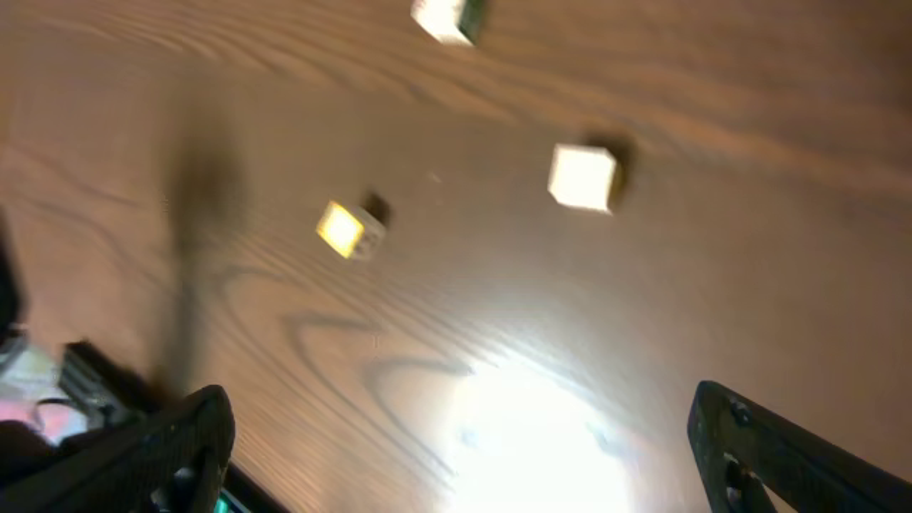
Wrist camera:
- Suppose someone mistakenly exchanged the positions of the whitish block at (584,164) and the cube at (352,232). Would the whitish block at (584,164) end up on the right or left of the cube at (352,232) from this camera's view?
- left
- If the cube at (352,232) and the whitish block at (584,164) traded places, would the cube at (352,232) then be on the right or left of the whitish block at (584,164) in the photo?
- right
